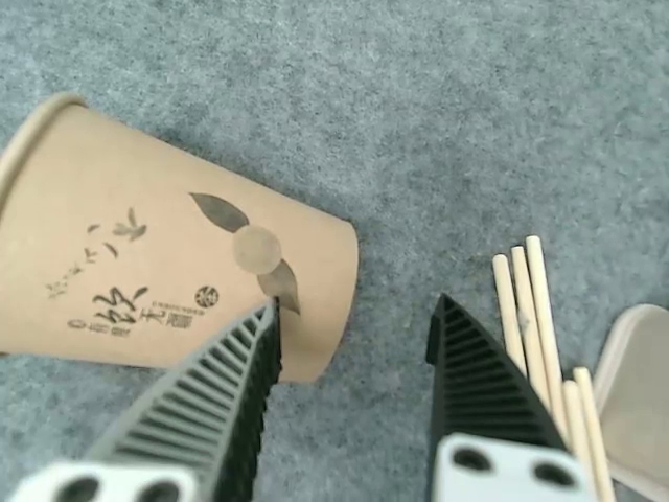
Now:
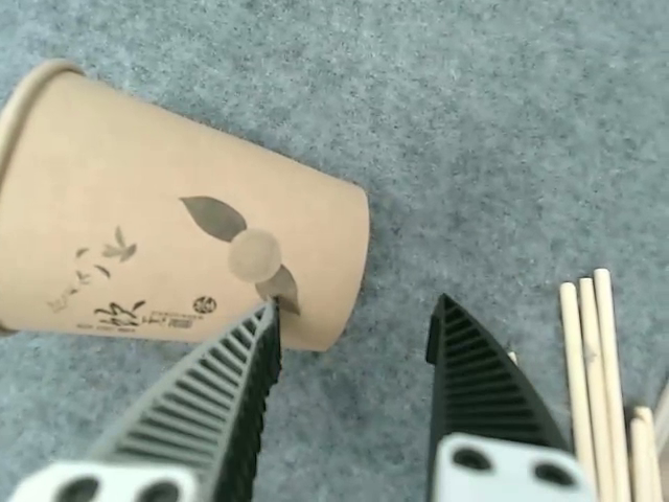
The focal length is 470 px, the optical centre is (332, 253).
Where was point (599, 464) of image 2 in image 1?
hidden
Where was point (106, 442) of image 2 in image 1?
on the gripper
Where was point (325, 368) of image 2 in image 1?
hidden
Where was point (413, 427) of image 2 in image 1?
[355, 410]
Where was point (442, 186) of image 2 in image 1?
[369, 168]
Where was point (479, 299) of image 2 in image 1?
[413, 277]
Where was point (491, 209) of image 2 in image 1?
[420, 187]
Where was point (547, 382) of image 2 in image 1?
hidden
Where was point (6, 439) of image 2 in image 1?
out of view
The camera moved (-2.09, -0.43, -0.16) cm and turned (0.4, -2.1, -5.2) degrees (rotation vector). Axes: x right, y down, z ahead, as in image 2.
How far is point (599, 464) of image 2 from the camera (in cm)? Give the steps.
Same point in image 1: hidden, so can't triangulate
Estimated depth ≈ 17.4 cm
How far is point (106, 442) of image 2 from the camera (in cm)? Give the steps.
Same point in image 1: it moves with the camera, so can't triangulate
Estimated depth ≈ 8.1 cm
